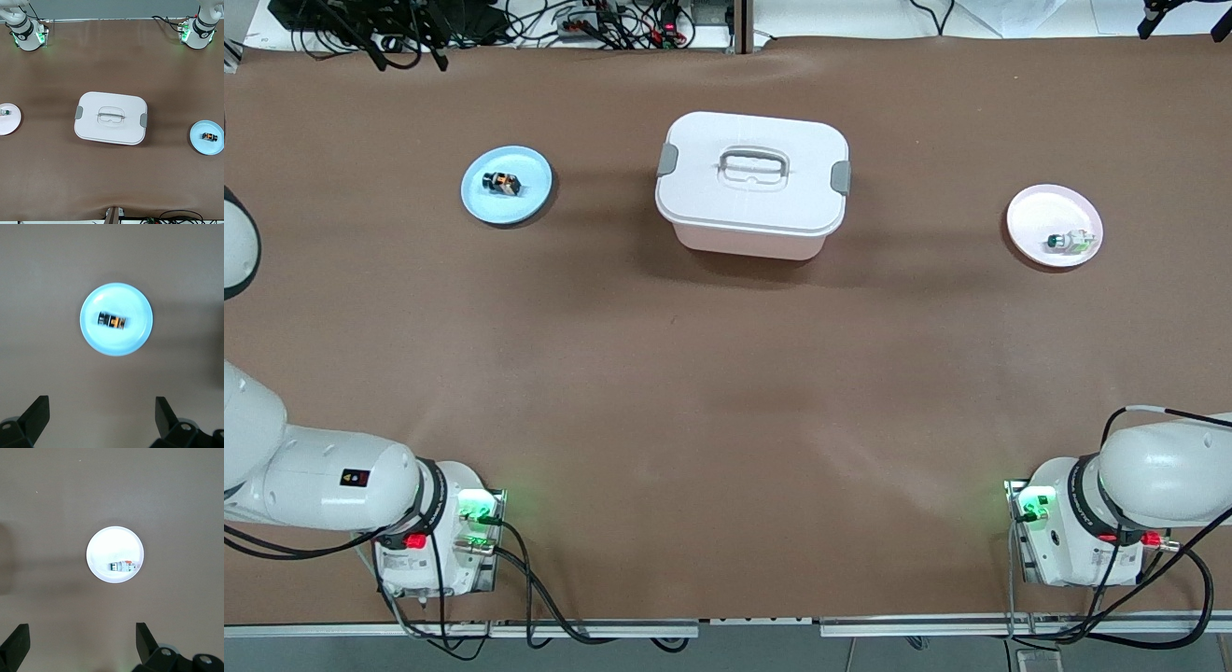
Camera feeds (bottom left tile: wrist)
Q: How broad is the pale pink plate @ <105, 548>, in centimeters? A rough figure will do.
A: Approximately 19 centimeters.
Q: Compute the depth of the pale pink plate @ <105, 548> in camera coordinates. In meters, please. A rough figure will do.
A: 0.59 meters or so.
